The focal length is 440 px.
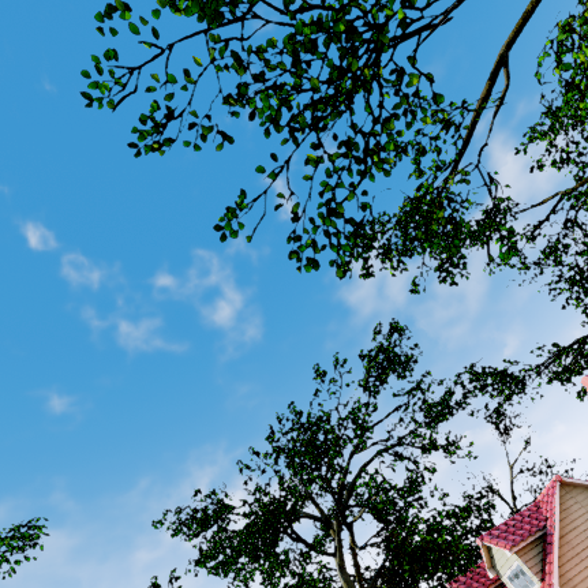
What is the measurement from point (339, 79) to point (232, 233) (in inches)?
110

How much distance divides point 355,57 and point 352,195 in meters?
1.81

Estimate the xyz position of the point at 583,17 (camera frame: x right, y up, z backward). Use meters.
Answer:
(4.82, 4.54, -7.68)

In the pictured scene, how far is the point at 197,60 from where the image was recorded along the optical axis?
7404mm

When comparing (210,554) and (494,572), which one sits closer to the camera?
(494,572)

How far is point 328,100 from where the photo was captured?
6.43 m

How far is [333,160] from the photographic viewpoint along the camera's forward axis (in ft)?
21.1

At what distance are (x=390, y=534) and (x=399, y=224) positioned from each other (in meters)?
18.6

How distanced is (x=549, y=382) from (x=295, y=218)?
34.1 metres

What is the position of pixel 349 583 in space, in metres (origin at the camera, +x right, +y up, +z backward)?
(4.06, -20.78, -29.25)

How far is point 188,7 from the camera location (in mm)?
6026

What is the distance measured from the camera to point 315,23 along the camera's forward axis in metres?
6.07

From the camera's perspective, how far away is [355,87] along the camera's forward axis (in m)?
7.20

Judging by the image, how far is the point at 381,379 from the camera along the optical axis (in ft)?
118

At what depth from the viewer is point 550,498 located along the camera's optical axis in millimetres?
18321

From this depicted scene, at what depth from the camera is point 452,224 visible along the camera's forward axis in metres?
16.3

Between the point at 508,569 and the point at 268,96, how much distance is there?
66.9ft

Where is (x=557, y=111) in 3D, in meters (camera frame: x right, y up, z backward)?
(10.08, 6.85, -17.28)

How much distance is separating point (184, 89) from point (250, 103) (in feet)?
4.48
